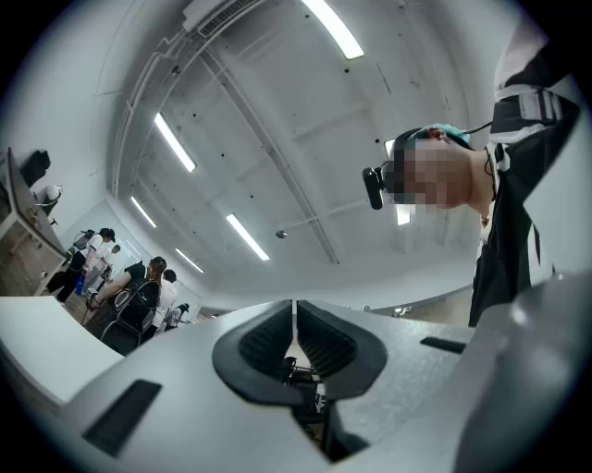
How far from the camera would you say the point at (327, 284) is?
approximately 300.1 centimeters

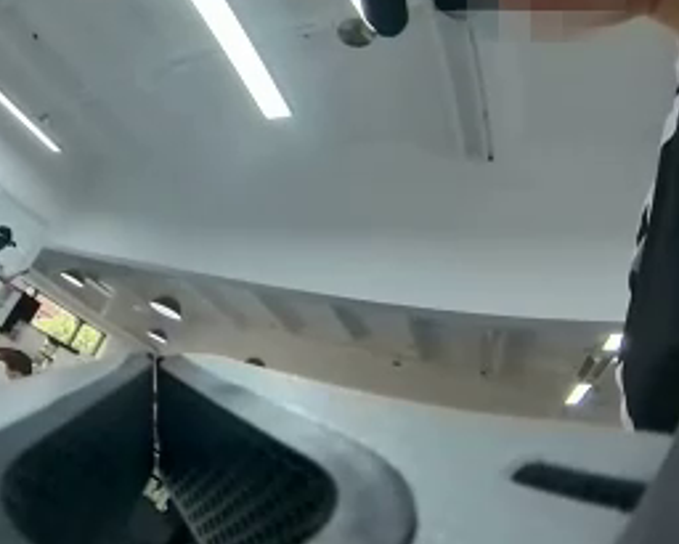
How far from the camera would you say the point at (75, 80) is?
approximately 343.9 centimeters

